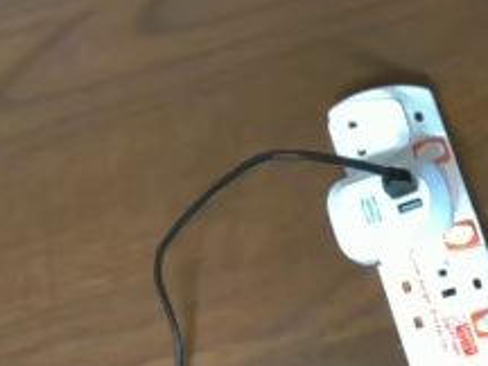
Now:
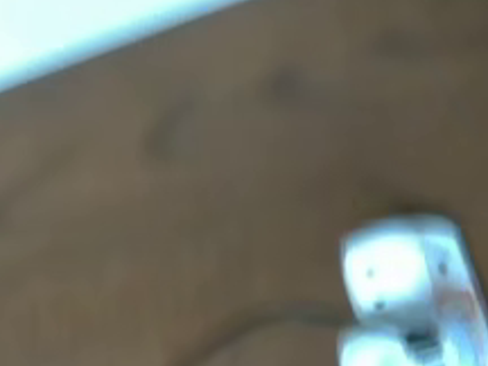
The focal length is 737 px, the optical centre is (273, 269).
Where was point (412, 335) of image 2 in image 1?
[391, 177]
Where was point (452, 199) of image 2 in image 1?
[428, 57]
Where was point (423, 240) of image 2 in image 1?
[401, 94]
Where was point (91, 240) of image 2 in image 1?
[92, 111]
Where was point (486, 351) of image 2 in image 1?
[458, 190]
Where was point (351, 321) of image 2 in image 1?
[336, 173]
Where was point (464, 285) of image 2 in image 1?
[438, 131]
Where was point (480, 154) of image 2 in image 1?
[452, 14]
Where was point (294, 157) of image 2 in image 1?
[280, 23]
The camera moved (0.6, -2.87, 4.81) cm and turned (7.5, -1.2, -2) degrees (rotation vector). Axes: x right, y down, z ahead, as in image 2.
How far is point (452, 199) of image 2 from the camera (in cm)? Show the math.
Same point in image 1: (428, 57)
Lens distortion: small
Without the rotation = (428, 57) rotated by (-7.5, 1.2, 2) degrees = (445, 163)
Parallax in y = 163 - 199 = -36 px
Pixels from centre = 163 - 269 = -106 px
Depth = (focal length · move down - pixels from centre · move ahead) / parallax = (737 · (-2.87) - (-106) · 4.81) / (-36) = (-2115.19 - (-509.86)) / (-36) = -1605.33 / (-36) = 44.6 cm
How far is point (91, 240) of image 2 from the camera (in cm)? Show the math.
Same point in image 1: (92, 111)
Lens distortion: small
Without the rotation = (92, 111) rotated by (-7.5, 1.2, 2) degrees = (115, 204)
Parallax in y = 204 - 240 = -36 px
Pixels from centre = 204 - 269 = -65 px
Depth = (focal length · move down - pixels from centre · move ahead) / parallax = (737 · (-2.87) - (-65) · 4.81) / (-36) = (-2115.19 - (-312.65)) / (-36) = -1802.54 / (-36) = 50.1 cm
